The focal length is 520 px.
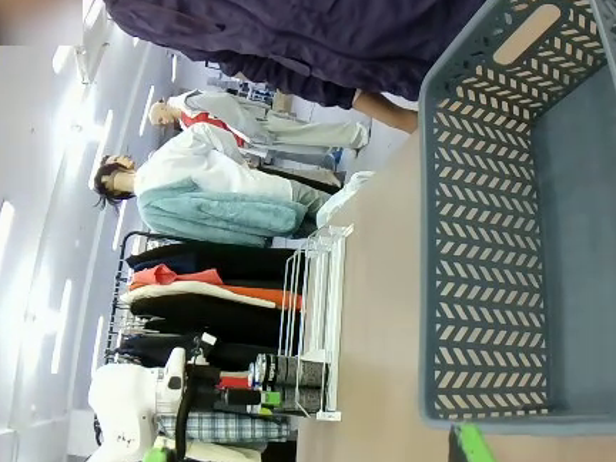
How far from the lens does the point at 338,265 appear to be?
1.111 m

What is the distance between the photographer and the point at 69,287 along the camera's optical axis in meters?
4.564

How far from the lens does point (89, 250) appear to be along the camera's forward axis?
494.1 centimetres

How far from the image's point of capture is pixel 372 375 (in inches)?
32.41

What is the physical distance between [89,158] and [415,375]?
15.618 feet

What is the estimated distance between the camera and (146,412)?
811 millimetres

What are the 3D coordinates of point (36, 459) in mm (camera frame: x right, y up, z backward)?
(-2479, -2009, -3886)

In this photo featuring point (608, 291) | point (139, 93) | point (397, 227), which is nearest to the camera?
point (608, 291)

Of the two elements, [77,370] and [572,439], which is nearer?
[572,439]

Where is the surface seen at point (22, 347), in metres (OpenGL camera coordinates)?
(-2.391, -0.924, -3.771)

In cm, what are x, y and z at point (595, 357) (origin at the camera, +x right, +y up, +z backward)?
(23.0, -9.8, -36.0)

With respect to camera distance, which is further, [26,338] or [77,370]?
[77,370]

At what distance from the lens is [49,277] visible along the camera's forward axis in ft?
13.641

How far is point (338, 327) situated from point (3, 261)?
11.205 feet

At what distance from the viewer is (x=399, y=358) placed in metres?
0.731

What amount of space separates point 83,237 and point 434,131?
16.209 feet

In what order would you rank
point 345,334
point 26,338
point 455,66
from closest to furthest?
point 455,66
point 345,334
point 26,338

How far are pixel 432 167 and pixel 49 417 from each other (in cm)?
489.3

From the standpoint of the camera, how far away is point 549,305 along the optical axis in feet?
1.382

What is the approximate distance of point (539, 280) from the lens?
429 mm

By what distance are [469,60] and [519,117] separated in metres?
0.102

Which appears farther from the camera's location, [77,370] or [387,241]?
[77,370]

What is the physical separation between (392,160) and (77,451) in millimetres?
5031
